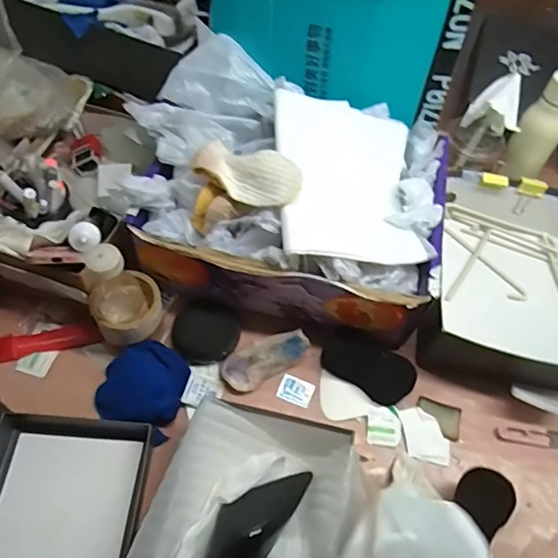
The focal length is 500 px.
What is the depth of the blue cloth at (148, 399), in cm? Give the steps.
Endpoints: (155, 340), (117, 421)
True size ~ 11.5 cm
Apparent size = sqrt((155 - 117)**2 + (421 - 340)**2) = 89 px
Distance from the camera = focal length * true size / apparent size = 500 * 11.5 / 89 = 64.6 cm
